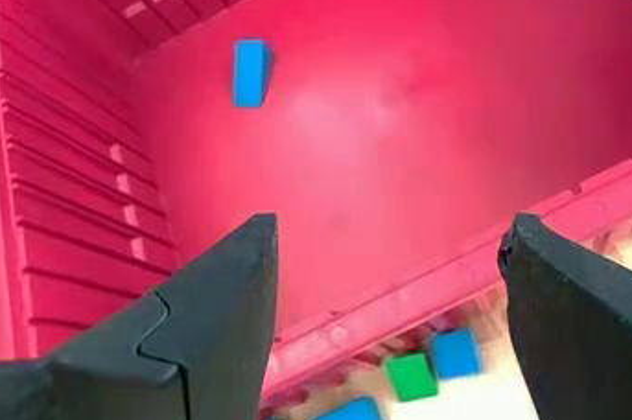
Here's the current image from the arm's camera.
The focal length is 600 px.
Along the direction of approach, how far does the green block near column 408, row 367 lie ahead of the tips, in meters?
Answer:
About 0.256 m.
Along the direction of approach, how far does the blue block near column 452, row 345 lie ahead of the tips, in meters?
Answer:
About 0.259 m.
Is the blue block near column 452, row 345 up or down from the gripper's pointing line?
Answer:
Down.
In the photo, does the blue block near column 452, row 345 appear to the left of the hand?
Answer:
No.
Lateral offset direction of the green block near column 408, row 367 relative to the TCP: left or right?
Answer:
Right.
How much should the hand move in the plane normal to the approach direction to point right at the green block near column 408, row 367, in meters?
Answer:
0.034 m to the right, 0.252 m down.
